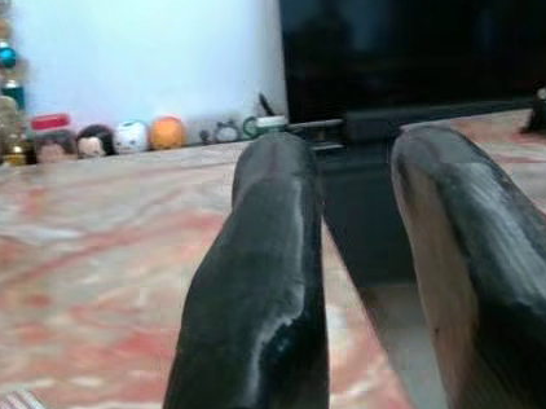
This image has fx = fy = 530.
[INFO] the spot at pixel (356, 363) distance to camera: 0.335 m
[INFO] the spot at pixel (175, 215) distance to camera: 0.626 m
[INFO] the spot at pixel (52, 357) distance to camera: 0.380 m
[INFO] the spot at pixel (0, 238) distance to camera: 0.611 m
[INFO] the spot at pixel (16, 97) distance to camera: 1.505 m
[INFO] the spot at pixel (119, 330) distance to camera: 0.403 m
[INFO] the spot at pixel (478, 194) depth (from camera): 0.069 m
